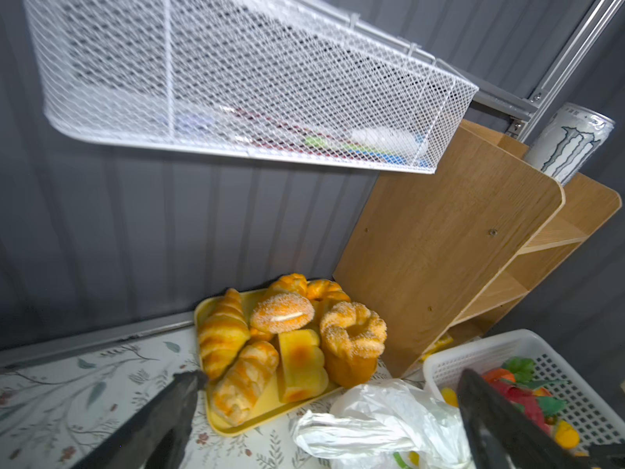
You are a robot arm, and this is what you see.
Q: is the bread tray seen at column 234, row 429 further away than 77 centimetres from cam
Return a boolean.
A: False
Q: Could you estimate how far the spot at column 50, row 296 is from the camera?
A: 37.9 centimetres.
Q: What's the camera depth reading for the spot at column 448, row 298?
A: 39.4 centimetres.
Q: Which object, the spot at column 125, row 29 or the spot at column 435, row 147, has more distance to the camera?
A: The spot at column 435, row 147.
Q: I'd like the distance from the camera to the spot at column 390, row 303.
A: 49.7 centimetres.
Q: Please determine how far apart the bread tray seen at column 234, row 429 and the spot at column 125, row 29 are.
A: 42.3 centimetres.
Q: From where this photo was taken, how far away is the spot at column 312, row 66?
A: 21.8 centimetres.
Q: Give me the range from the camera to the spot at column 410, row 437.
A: 26.6 centimetres.
